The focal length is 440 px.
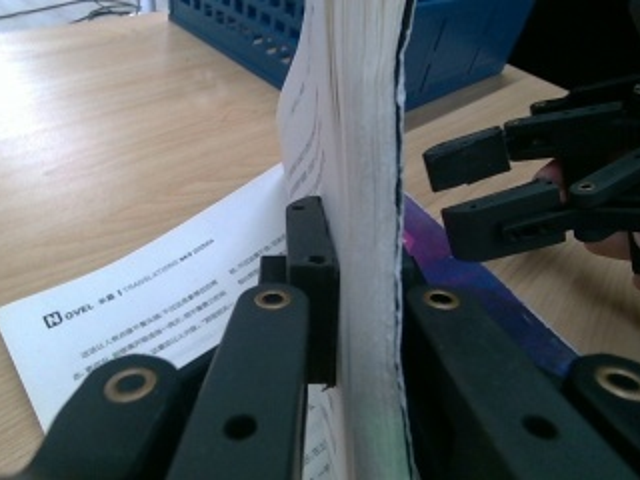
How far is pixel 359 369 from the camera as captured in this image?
7.3cm

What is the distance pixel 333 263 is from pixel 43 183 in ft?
0.752

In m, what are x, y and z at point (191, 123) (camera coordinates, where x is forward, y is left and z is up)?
(0.309, 0.093, 0.084)

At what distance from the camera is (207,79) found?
360mm

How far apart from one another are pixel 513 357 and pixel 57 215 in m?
0.236

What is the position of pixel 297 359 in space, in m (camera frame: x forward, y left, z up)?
(0.061, 0.003, -0.017)

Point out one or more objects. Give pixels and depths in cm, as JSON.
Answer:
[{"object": "white printed page", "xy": [159, 301], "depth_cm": 19.9}]

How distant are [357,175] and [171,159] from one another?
0.232 metres

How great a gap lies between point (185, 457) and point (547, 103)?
243mm

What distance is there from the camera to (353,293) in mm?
75

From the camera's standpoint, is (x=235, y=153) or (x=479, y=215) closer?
(x=479, y=215)

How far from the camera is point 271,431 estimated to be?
0.050m

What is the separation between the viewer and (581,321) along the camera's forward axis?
236mm

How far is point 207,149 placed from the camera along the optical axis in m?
0.289

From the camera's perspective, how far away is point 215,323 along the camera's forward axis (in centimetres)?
19.5

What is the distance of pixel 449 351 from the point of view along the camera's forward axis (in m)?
0.064

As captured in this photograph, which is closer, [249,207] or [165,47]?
[249,207]

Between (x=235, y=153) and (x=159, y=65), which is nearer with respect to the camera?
(x=235, y=153)
